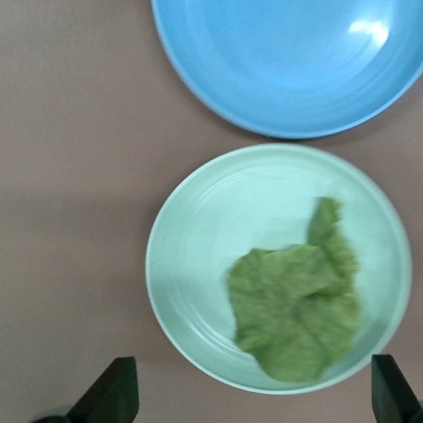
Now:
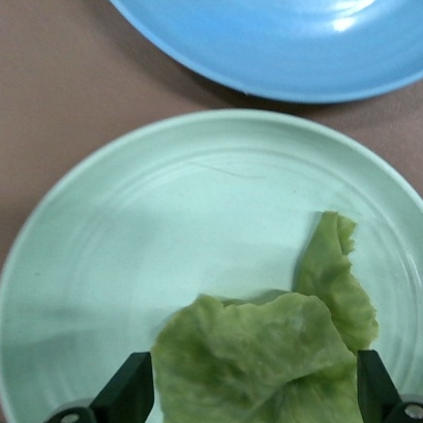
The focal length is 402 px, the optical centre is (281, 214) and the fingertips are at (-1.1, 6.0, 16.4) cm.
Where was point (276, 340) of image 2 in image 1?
[295, 272]
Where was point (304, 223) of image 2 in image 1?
[310, 204]
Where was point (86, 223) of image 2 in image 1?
[186, 210]
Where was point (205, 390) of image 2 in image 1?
[257, 302]
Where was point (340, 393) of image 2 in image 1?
[337, 303]
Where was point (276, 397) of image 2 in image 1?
[298, 306]
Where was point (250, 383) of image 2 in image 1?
[283, 297]
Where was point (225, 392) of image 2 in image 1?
[269, 303]
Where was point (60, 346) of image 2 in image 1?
[177, 279]
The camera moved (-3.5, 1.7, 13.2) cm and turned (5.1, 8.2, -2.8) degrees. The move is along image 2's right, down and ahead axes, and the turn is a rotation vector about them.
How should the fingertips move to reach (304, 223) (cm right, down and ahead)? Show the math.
Match in image 1: (310, 204)
Lens distortion: small
With the camera's turn undone = (310, 204) rotated by (-5.1, -8.2, 2.8) degrees = (252, 240)
Shift in x = 252 - 304 = -52 px
Pixels from centre = 252 - 281 = -29 px
Depth = (focal length * move right - pixels from centre * move ahead) / shift = (402 * (-3.5) - (-29) * 13.2) / (-52) = (-1407 - (-382.8)) / (-52) = -1024.2 / (-52) = 19.7 cm
Right of the camera = (x - centre x) * depth / focal length = (304 - 281) * 19.7 / 402 = 1.1 cm
Down from the camera = (y - centre y) * depth / focal length = (223 - 214) * 19.7 / 402 = 0.4 cm
From the fingertips = (right, down, depth) - fingertips = (1.1, 0.4, 19.7) - (-1.1, 6.0, 16.4) = (2.2, -5.6, 3.3) cm
Between the fingers? no
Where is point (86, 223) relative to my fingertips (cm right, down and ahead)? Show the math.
Match in image 1: (186, 210)
Lens distortion: small
With the camera's turn undone = (186, 210) rotated by (-5.1, -8.2, 2.8) degrees = (122, 240)
Shift in x = 122 - 86 = 36 px
Pixels from centre = 122 - 281 = -159 px
Depth = (focal length * move right - pixels from centre * move ahead) / shift = (402 * (-3.5) - (-159) * 13.2) / 36 = (-1407 - (-2098.8)) / 36 = 691.8 / 36 = 19.2 cm
Right of the camera = (x - centre x) * depth / focal length = (86 - 281) * 19.2 / 402 = -9.3 cm
Down from the camera = (y - centre y) * depth / focal length = (223 - 214) * 19.2 / 402 = 0.4 cm
From the fingertips = (right, down, depth) - fingertips = (-9.3, 0.4, 19.2) - (-1.1, 6.0, 16.4) = (-8.2, -5.6, 2.8) cm
Between the fingers? no
